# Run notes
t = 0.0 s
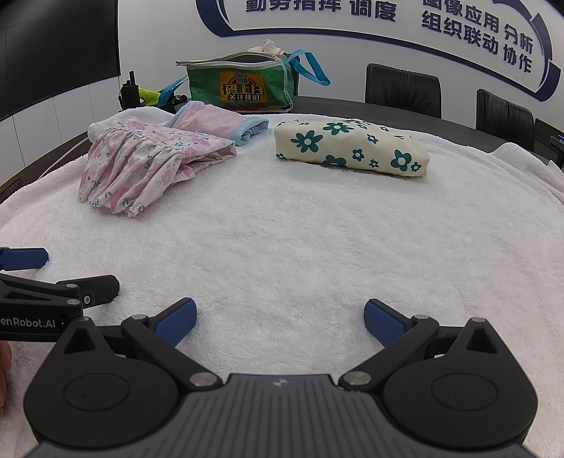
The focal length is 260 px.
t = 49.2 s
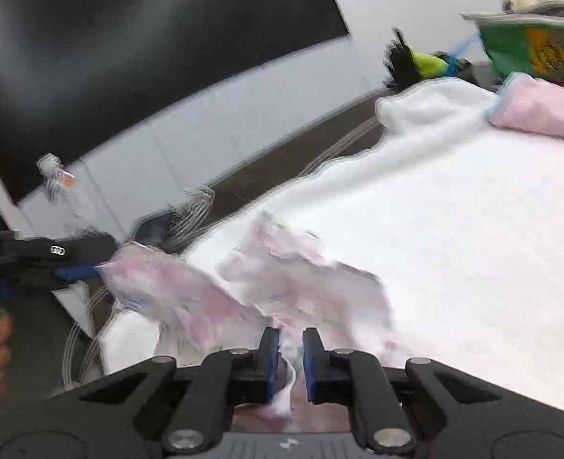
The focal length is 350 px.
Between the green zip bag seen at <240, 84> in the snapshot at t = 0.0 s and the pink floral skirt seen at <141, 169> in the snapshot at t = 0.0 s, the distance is 45 cm.
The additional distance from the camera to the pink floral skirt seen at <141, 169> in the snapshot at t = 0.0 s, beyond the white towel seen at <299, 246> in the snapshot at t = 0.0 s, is 4 cm.
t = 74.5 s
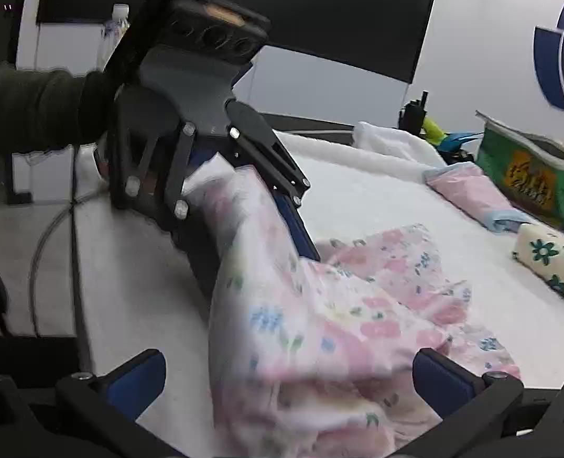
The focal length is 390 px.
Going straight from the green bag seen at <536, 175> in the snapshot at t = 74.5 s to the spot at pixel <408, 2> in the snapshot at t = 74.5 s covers 223 cm.
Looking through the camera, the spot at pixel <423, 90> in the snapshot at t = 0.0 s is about 120 cm away.
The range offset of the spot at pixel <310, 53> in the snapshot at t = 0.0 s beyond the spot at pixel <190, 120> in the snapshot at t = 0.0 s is 17 cm.
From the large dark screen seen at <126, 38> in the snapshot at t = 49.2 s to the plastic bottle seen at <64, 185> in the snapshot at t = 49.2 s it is 154 cm.
